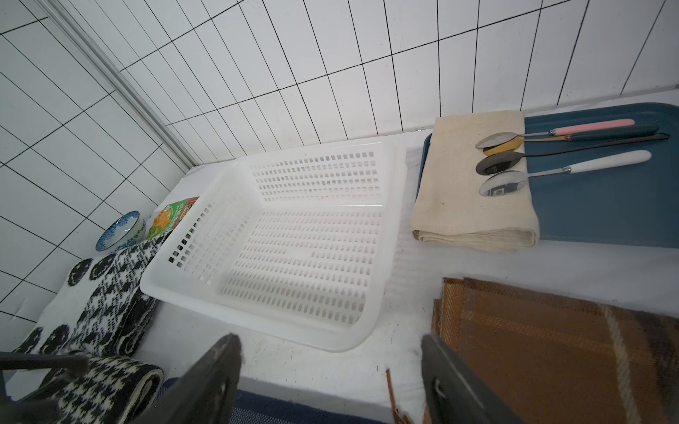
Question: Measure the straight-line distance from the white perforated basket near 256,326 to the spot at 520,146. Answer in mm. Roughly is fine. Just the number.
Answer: 429

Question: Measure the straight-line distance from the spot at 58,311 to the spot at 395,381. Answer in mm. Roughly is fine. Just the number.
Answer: 703

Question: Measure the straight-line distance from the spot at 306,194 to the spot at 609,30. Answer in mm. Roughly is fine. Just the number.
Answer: 503

